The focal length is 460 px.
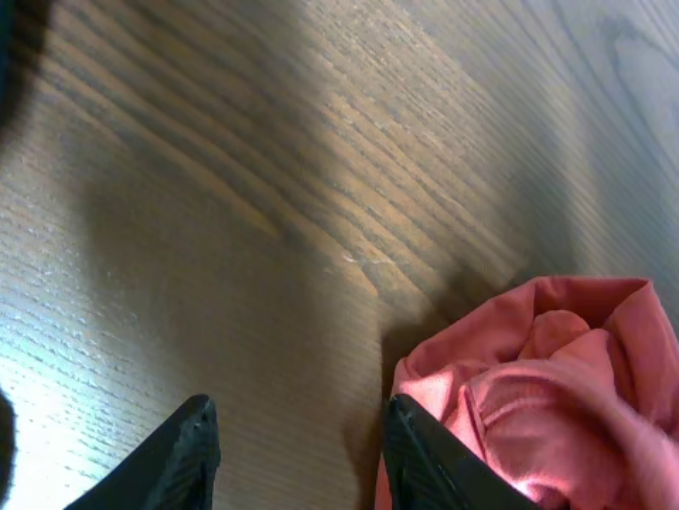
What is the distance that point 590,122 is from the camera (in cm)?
33.2

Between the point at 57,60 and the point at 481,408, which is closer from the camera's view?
the point at 57,60

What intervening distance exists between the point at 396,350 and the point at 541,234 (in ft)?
0.429

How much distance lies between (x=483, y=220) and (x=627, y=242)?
0.144 m

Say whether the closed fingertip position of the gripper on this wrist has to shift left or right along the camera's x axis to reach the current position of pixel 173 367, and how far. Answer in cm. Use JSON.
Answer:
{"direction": "left", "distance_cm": 6.2}

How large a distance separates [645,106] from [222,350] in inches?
14.24

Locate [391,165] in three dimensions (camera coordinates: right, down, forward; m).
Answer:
(0.027, -0.047, 0.246)

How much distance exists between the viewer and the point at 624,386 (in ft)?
0.733

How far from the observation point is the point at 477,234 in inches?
10.88

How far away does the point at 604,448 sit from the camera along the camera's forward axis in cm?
19.9

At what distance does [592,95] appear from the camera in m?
0.333

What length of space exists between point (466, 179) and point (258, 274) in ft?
0.452

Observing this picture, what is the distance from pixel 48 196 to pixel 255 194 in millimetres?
84

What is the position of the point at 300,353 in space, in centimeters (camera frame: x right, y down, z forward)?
(-1.9, 4.7, 21.8)

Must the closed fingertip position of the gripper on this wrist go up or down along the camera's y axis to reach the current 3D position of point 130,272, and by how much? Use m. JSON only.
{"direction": "up", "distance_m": 0.027}

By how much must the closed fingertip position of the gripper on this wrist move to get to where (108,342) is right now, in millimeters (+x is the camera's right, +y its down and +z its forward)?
(-84, 1, 81)

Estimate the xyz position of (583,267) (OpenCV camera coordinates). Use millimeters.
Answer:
(164, 8, 324)

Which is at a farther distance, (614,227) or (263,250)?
(614,227)

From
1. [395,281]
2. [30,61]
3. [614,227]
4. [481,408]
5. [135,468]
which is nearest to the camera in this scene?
[135,468]

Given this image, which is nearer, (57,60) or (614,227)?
(57,60)

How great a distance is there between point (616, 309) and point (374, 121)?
6.10 inches

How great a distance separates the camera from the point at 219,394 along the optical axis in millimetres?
198

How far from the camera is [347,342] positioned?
23.1 cm

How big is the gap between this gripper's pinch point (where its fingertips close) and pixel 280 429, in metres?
0.128

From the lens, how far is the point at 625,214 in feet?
1.148

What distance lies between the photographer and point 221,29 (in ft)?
0.662

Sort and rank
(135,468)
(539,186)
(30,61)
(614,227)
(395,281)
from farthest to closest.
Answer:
(614,227), (539,186), (395,281), (30,61), (135,468)
